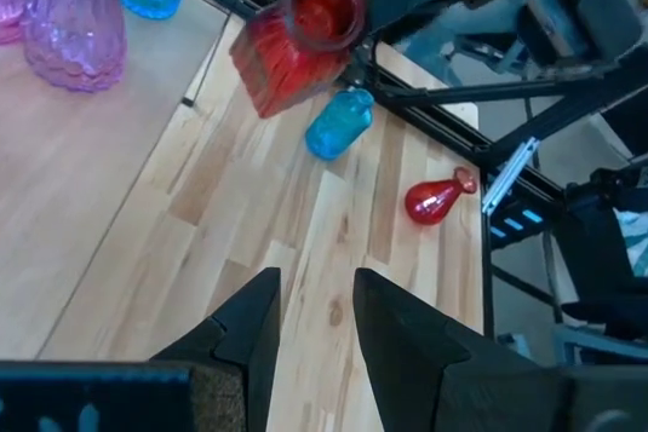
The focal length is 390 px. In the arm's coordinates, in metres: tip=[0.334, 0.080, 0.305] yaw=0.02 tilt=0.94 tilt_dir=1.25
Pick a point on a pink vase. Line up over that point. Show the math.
Pink vase: pixel (73, 24)
Going straight down, the gripper lands at: (156, 392)
Offset right in the image ≈ -0.114 m
Offset up in the image ≈ 0.196 m
Image right, in the arm's axes = (cos(yaw), sin(yaw)) = (cos(0.02), sin(0.02)) = (1.000, 0.020)
Image up, in the arm's axes = (-sin(yaw), cos(yaw)) = (-0.020, 1.000)
Move = offset right × image right + offset up × image up = -0.114 × (1.000, 0.020) + 0.196 × (-0.020, 1.000) = (-0.118, 0.194) m
Goal = tip + move = (0.334, 0.080) + (-0.118, 0.194) = (0.216, 0.274) m
Distance to move = √((-0.118)² + 0.194²) = 0.227 m
Already lined up (within 0.02 m)? 0.227 ≥ 0.02, so no
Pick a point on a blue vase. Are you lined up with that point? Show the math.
Blue vase: pixel (345, 119)
Going straight down, the gripper lands at: (156, 392)
Offset right in the image ≈ 0.180 m
Offset up in the image ≈ 0.336 m
Image right, in the arm's axes = (cos(yaw), sin(yaw)) = (cos(0.02), sin(0.02)) = (1.000, 0.020)
Image up, in the arm's axes = (-sin(yaw), cos(yaw)) = (-0.020, 1.000)
Move = offset right × image right + offset up × image up = 0.180 × (1.000, 0.020) + 0.336 × (-0.020, 1.000) = (0.173, 0.340) m
Goal = tip + move = (0.334, 0.080) + (0.173, 0.340) = (0.507, 0.420) m
Distance to move = √(0.173² + 0.340²) = 0.381 m
Lined up (within 0.02 m)? 0.381 ≥ 0.02, so no
